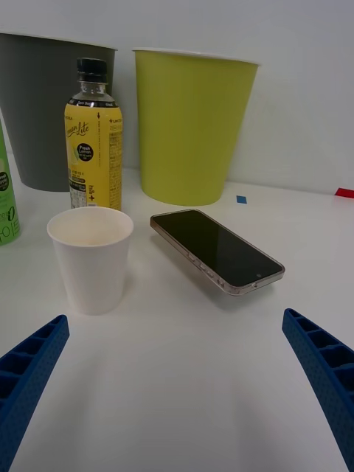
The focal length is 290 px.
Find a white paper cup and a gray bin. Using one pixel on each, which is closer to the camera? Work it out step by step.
White paper cup: at (91, 253), depth ≈ 22.4 cm
Gray bin: at (36, 85), depth ≈ 40.8 cm
Depths: 22.4 < 40.8
Closer to the camera: white paper cup
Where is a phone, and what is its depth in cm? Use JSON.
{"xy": [228, 261], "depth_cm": 30.2}
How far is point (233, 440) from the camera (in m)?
0.188
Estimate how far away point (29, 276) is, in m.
0.306
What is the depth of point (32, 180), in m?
0.491
